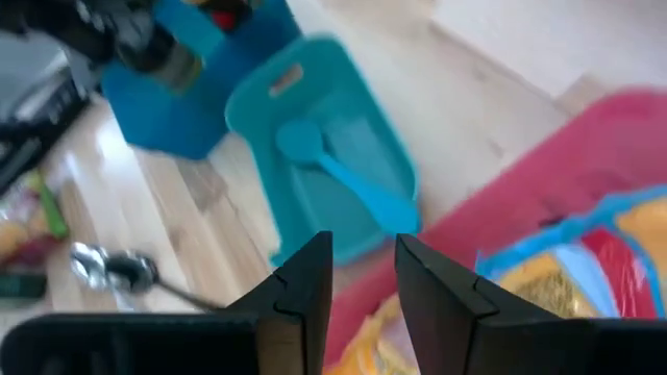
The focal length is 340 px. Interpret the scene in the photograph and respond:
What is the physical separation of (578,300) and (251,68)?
28.4cm

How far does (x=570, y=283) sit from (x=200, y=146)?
0.307m

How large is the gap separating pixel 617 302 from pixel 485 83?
158 mm

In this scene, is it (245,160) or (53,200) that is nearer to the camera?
(245,160)

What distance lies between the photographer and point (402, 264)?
3.67 inches

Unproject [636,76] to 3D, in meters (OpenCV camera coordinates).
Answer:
(0.180, -0.067, 0.199)

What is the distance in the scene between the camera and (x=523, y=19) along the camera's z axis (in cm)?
23.8

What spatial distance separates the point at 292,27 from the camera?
29.9 centimetres

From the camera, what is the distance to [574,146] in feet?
0.527

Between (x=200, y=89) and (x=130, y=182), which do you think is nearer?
(x=200, y=89)

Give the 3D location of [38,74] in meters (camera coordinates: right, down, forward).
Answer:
(-0.490, -0.190, 0.556)

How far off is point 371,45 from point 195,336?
0.294 metres

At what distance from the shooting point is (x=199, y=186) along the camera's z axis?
334 mm

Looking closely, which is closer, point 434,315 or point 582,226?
point 434,315

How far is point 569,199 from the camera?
17.4cm

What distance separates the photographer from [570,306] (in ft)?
0.463

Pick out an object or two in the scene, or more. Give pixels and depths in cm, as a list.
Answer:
- tray (584,156): 16.7 cm
- pack (584,272): 14.5 cm
- teal spoon (344,171): 21.7 cm
- scoop dish (339,224): 25.4 cm

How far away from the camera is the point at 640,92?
0.141 metres
